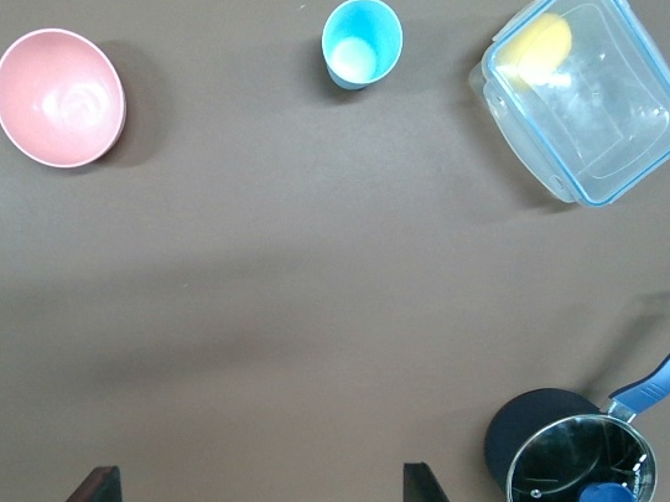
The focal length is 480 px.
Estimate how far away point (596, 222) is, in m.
0.563
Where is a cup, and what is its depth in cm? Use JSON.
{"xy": [363, 34], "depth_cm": 51.1}
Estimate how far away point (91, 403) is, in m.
0.624
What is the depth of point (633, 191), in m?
0.554
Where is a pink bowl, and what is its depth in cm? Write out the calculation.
Location: (58, 89)
Opposite edges: (14, 143), (103, 53)
Size in pixels = sqrt((103 - 14)**2 + (143 - 53)**2) = 127 px
Real size ~ 13.5 cm
Distance = focal length * real size / size in pixels = 480 * 13.5 / 127 = 51.0 cm
